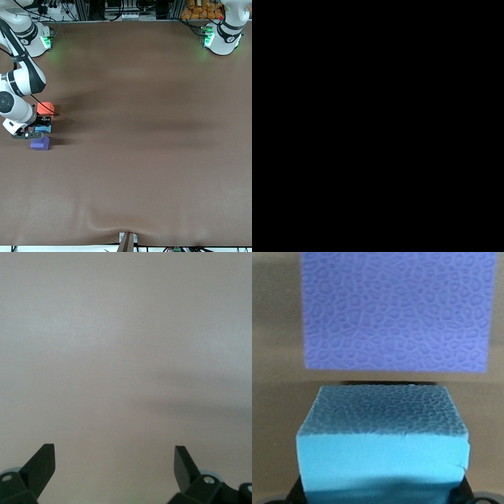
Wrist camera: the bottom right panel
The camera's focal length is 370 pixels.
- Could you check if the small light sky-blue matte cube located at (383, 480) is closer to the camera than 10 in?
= Yes.
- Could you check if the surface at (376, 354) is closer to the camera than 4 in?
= No.
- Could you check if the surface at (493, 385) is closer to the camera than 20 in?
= Yes.
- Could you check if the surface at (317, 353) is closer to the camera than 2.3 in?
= No.
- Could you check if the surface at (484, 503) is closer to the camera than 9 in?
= Yes.
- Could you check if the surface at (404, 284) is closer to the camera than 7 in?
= Yes.
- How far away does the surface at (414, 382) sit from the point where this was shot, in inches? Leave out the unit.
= 7
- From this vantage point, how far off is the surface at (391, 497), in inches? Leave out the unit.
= 5
